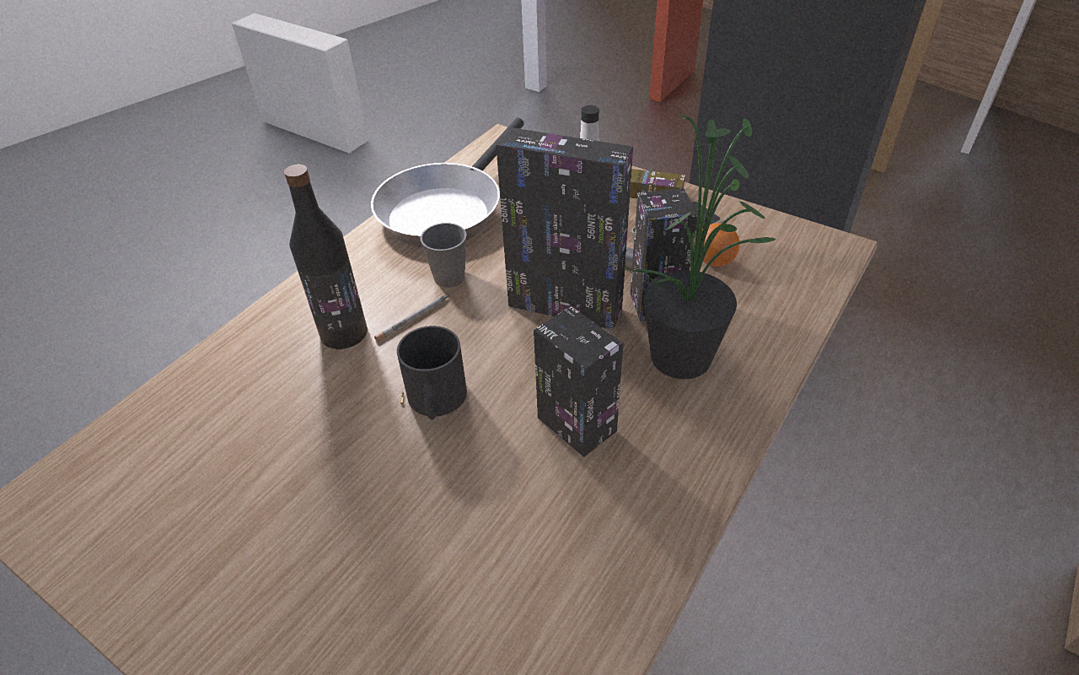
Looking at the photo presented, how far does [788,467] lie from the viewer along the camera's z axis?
203.3cm

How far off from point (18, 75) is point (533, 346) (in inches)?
133.09

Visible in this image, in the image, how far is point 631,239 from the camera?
53.06 inches

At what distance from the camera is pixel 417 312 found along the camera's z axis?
3.960ft

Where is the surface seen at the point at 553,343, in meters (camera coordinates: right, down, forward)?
(0.017, 0.008, 0.913)

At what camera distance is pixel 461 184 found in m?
1.468

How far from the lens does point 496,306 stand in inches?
48.32

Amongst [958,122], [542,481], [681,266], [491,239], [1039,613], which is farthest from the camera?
[958,122]

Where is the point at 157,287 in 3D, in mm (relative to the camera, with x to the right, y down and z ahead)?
(-1379, -181, 2663)

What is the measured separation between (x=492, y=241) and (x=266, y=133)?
251.5 centimetres

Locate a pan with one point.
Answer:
[438, 197]

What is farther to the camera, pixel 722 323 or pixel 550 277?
pixel 550 277

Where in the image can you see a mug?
(436, 382)

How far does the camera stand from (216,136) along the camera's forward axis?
343.2cm

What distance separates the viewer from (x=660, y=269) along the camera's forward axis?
3.675 feet

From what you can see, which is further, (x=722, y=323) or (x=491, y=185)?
(x=491, y=185)

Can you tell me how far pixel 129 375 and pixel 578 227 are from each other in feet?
6.233

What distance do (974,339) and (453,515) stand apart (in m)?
2.075

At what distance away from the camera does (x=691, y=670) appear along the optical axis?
1655 mm
